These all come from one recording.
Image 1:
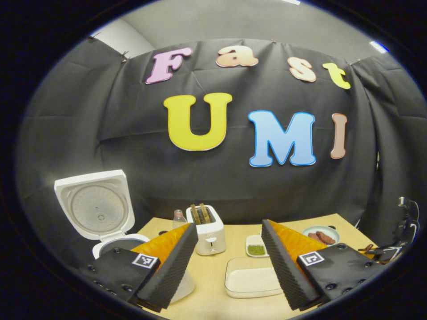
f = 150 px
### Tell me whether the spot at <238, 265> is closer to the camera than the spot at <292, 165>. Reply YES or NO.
YES

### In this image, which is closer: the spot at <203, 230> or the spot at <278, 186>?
It looks like the spot at <203, 230> is nearer.

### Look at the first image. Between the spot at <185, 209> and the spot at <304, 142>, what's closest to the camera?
The spot at <304, 142>.

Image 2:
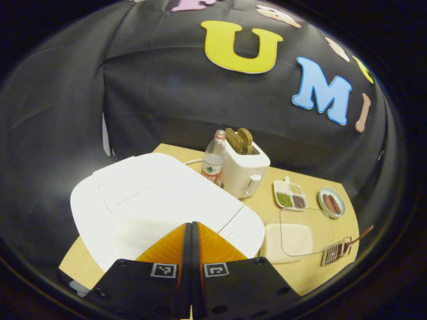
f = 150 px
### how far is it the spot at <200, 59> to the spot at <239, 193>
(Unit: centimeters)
Around 61.9 centimeters, point to point.

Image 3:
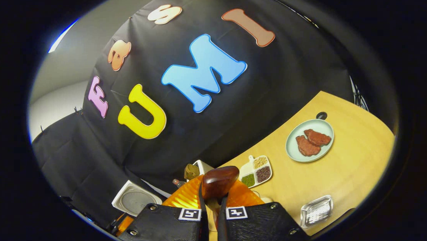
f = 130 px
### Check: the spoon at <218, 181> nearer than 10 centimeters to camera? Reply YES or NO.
YES

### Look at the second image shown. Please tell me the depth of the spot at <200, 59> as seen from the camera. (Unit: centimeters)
About 44.1 centimeters.

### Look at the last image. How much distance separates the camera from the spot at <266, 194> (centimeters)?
I'd say 34.5 centimeters.

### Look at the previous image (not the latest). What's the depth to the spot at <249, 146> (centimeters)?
The depth is 47.2 centimeters.

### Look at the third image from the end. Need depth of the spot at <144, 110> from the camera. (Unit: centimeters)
Depth: 70.9 centimeters.

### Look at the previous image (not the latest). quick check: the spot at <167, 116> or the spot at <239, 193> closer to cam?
the spot at <239, 193>

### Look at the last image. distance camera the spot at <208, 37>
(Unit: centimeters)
Its depth is about 47.1 centimeters.

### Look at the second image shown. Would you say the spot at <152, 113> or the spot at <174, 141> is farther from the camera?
The spot at <174, 141>, I'd say.

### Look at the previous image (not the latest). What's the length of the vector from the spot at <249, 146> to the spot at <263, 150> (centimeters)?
The distance is about 27.1 centimeters.

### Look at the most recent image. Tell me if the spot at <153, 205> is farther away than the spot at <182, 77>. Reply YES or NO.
NO

